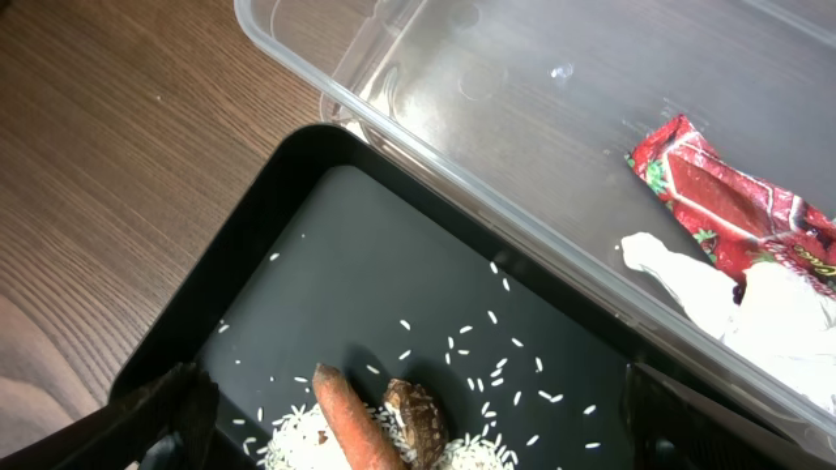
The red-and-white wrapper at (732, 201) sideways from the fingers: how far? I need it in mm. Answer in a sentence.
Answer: The left/right displacement of the red-and-white wrapper at (732, 201) relative to the tool tip is 143 millimeters to the right.
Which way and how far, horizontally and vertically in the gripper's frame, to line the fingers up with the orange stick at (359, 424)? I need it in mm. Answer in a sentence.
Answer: The alignment correction needed for the orange stick at (359, 424) in the gripper frame is 28 millimeters to the left and 98 millimeters down.
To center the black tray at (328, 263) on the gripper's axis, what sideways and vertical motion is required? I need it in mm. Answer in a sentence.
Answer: The in-plane displacement from the gripper axis to the black tray at (328, 263) amounts to 50 millimeters to the left and 45 millimeters down.
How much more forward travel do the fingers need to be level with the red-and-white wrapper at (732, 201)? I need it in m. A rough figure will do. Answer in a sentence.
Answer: The axial distance from the jaws to the red-and-white wrapper at (732, 201) is 0.11 meters.
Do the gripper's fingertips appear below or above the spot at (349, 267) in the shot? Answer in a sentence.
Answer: The gripper's fingertips appear below the spot at (349, 267) in the shot.
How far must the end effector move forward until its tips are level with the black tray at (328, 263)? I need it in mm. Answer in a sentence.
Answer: Measured along the approach axis, the fingertips are short of the black tray at (328, 263) by 134 millimeters.
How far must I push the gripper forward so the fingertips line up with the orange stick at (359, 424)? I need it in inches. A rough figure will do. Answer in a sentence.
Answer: Only counting the approach direction, the orange stick at (359, 424) is forward of the fingertip plane by 3 inches.
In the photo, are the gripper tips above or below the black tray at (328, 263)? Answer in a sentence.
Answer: In the photo, the gripper tips are below the black tray at (328, 263).
